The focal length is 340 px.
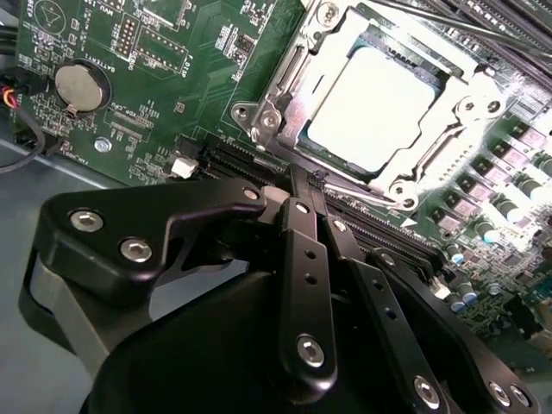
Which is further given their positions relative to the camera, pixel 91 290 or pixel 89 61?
pixel 89 61

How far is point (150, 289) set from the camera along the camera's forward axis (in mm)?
69

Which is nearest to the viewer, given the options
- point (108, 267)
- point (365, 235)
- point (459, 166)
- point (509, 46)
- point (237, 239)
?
point (108, 267)

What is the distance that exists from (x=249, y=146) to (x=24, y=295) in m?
0.108

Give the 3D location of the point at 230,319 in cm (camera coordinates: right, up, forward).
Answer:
(-0.9, -2.4, 7.1)

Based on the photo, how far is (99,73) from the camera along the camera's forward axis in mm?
145

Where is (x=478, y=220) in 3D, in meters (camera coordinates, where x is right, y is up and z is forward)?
(0.106, -0.008, 0.177)

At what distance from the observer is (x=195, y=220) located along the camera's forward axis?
9.0 centimetres

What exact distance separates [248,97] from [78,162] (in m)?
0.094

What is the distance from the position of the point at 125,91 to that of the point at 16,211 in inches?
2.72

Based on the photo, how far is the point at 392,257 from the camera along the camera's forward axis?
12.2 centimetres

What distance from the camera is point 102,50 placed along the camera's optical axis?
0.465ft

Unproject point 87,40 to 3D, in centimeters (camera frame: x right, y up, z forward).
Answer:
(-7.8, 6.8, 14.0)

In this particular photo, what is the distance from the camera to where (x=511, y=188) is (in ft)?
0.546

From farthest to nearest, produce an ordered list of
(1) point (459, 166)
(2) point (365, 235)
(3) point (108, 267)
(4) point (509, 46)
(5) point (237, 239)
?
(2) point (365, 235), (1) point (459, 166), (4) point (509, 46), (5) point (237, 239), (3) point (108, 267)

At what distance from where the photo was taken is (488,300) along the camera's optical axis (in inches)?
8.13

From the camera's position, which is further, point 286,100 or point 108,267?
point 286,100

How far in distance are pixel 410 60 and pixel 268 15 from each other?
0.059 metres

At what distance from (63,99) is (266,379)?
14.7 centimetres

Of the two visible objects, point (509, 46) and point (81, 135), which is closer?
point (509, 46)

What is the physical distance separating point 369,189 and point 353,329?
96 mm

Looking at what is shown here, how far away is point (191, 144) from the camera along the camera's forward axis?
0.472ft

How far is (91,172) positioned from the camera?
0.561 feet
